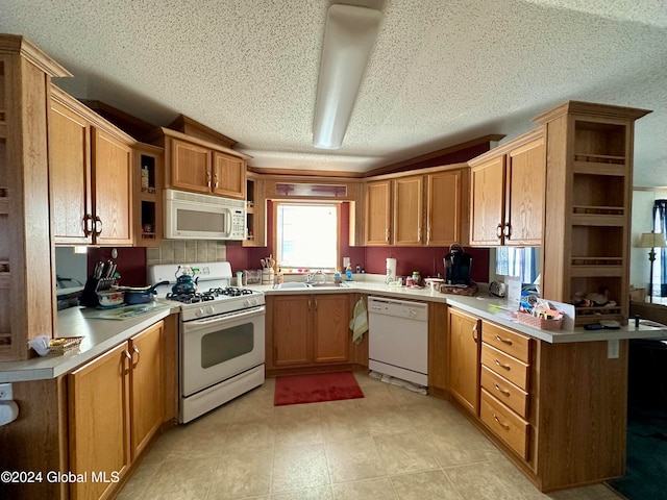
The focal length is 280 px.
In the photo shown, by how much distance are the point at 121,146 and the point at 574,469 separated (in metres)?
3.56

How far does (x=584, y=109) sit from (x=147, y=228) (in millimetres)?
3080

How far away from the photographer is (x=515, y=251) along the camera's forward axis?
4.14 m

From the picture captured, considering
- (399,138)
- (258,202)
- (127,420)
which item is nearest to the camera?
(127,420)

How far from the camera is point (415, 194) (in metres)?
3.08

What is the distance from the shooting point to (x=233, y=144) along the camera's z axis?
2926 millimetres

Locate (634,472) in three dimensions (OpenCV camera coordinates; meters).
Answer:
(1.81, 1.34, 1.70)

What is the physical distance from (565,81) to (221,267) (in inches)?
124

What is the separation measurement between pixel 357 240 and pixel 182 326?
6.97 feet

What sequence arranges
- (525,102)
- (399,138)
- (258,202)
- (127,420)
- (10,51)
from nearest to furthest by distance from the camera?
1. (10,51)
2. (127,420)
3. (525,102)
4. (399,138)
5. (258,202)

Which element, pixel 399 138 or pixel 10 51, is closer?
pixel 10 51

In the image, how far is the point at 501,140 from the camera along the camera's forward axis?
285 centimetres

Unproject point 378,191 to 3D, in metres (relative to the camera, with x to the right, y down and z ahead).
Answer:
(0.54, -0.71, 3.38)

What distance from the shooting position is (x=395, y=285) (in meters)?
3.21

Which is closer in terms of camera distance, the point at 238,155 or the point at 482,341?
the point at 482,341

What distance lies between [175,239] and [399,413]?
2389mm

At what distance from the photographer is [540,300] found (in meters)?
1.73

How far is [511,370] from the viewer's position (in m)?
1.79

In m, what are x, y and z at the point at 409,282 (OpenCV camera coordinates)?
(0.84, 0.37, 3.15)

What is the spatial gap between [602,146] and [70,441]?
10.4ft

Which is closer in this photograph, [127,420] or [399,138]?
[127,420]

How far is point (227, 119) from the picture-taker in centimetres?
239

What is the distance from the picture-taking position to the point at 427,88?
188 centimetres
